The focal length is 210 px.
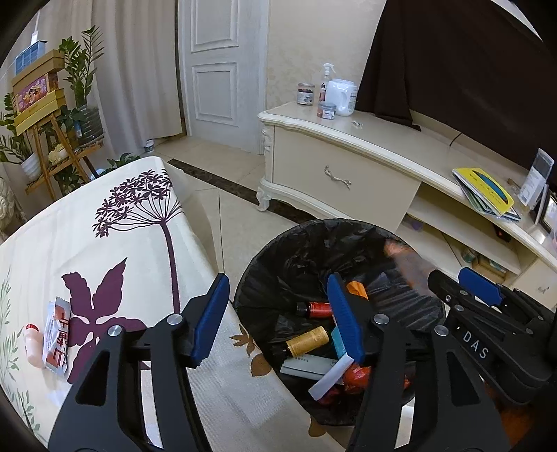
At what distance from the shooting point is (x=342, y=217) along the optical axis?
0.873 metres

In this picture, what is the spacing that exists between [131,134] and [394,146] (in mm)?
1928

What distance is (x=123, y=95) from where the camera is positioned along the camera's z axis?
1.149 meters

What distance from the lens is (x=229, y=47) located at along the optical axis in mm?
1122

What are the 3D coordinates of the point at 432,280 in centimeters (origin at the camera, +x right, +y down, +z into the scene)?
(12.8, 4.7, 14.2)

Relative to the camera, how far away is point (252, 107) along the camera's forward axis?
1.391 metres

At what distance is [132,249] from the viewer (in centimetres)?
16.5

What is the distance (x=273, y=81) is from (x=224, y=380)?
4.990ft

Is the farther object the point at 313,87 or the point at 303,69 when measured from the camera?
the point at 303,69

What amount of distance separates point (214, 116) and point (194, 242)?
1778 millimetres

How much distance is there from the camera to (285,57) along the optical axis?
1054mm

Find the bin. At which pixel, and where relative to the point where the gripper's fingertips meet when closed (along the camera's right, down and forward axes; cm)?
(279, 250), offset (0.0, 0.2, 16.5)

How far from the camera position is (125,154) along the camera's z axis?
101.0cm

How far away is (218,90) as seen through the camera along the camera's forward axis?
142.0 cm

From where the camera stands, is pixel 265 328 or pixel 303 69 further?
pixel 303 69

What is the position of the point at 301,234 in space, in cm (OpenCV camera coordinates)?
(3.2, 1.5, 30.6)

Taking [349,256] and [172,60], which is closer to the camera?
[349,256]

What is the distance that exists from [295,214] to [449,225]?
771 millimetres
